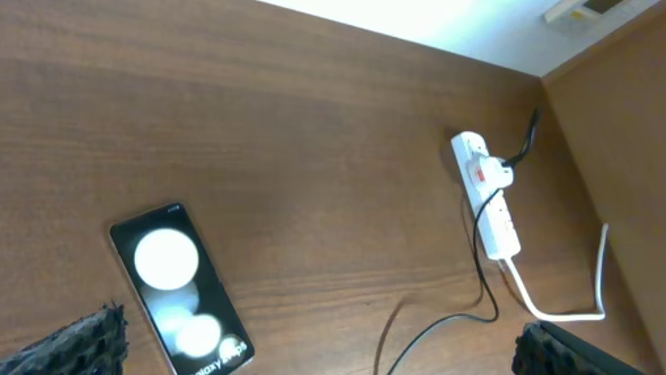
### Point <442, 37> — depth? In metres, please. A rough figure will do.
Estimated at 0.77 m.

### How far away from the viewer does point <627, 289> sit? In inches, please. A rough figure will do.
It's roughly 33 in from the lens.

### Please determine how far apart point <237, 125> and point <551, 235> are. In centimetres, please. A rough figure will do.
It's about 60 cm.

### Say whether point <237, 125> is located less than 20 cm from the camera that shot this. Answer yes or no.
no

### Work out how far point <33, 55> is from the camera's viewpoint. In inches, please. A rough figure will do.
15 in.

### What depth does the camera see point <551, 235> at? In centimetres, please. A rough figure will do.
It's about 77 cm away.

